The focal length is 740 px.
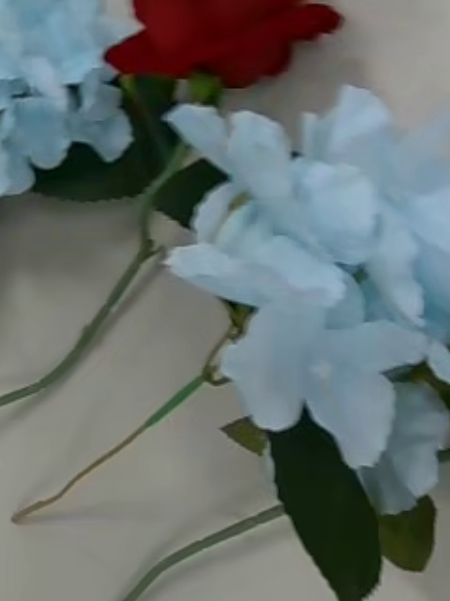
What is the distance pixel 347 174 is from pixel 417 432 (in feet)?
0.308

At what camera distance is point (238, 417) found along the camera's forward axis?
0.357 m

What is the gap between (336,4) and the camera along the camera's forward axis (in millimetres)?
345

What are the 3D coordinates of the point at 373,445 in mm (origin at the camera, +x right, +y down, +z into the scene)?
(44, 43, 219)

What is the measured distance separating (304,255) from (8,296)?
26.1 cm

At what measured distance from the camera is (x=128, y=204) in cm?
39.3

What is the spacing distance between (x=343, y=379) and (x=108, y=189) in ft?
0.631

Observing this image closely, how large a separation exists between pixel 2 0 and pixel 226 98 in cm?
11.3

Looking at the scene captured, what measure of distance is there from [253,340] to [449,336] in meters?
0.092

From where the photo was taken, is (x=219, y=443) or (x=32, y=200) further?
(x=32, y=200)

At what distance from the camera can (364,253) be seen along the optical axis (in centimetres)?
21.6

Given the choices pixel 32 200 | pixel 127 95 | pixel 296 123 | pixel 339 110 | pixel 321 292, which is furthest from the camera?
pixel 32 200

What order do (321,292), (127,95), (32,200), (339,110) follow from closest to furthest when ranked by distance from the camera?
(321,292), (339,110), (127,95), (32,200)

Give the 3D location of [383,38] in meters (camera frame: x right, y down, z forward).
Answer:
(0.066, -0.108, 0.334)

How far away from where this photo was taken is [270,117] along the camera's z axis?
1.171 ft

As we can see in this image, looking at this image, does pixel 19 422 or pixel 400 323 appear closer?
pixel 400 323

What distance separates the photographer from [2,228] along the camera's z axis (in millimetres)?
435

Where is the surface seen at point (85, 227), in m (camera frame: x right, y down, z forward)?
(-0.075, -0.038, 0.405)

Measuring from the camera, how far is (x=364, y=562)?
0.715ft

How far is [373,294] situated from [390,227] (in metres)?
0.021

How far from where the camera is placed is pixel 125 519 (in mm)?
385

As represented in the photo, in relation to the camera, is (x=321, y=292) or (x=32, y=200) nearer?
(x=321, y=292)

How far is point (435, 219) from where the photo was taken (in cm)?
24.6
